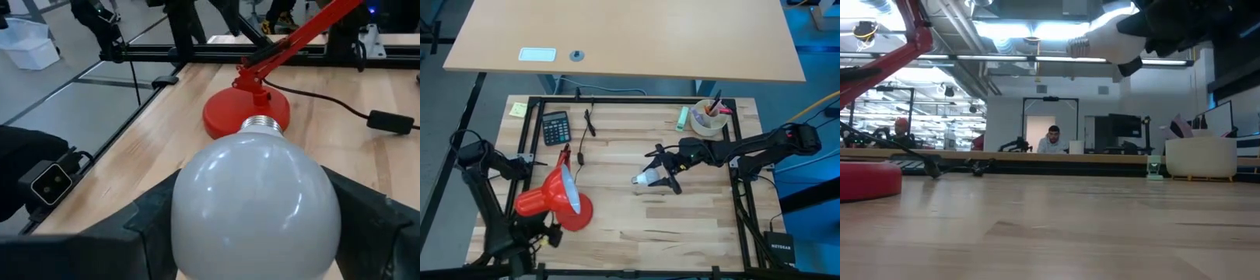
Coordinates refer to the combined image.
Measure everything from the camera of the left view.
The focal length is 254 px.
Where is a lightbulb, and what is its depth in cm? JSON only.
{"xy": [252, 206], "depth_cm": 7.3}
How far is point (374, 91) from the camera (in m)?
0.450
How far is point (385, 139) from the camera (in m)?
0.358
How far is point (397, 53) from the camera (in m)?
0.508
